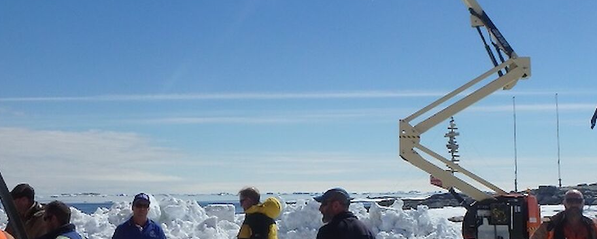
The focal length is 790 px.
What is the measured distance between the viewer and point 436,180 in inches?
606

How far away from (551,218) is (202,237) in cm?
1367

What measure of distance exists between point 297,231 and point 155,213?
3786 millimetres

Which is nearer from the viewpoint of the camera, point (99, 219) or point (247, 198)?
point (247, 198)

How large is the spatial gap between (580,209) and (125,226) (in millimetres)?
4349

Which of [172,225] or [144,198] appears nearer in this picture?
[144,198]

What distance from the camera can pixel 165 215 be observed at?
21.0 meters

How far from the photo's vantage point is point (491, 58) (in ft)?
49.9

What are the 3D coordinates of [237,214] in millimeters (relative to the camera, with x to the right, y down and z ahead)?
(-1769, 2760, 23434)

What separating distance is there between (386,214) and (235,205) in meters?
4.92

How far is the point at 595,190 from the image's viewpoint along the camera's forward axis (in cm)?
4238

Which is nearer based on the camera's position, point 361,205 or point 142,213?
point 142,213

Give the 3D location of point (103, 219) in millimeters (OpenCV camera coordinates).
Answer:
(-4741, 2419, 19850)

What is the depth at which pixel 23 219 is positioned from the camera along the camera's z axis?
6444 millimetres

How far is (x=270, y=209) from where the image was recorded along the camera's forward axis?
8.18m

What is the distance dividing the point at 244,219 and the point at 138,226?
1.04m

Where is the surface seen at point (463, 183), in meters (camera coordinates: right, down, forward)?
(3.18, 1.23, 15.13)

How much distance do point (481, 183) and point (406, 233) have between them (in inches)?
209

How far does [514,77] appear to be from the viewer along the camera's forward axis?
14715 mm

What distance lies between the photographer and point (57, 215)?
6.02 metres

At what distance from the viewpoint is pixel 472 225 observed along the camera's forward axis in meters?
15.0
